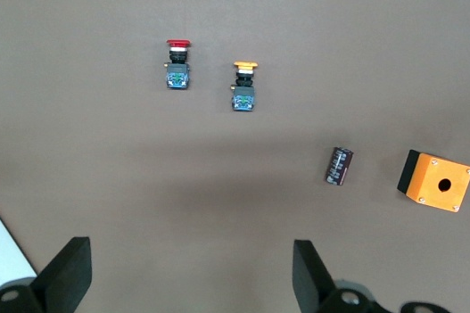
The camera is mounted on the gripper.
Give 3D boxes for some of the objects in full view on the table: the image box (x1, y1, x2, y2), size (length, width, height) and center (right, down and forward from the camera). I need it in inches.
1. black cylindrical capacitor: [326, 147, 353, 185]; [2.4, 1.1, 1.2]; [6.9, 0.5, 23.9] in

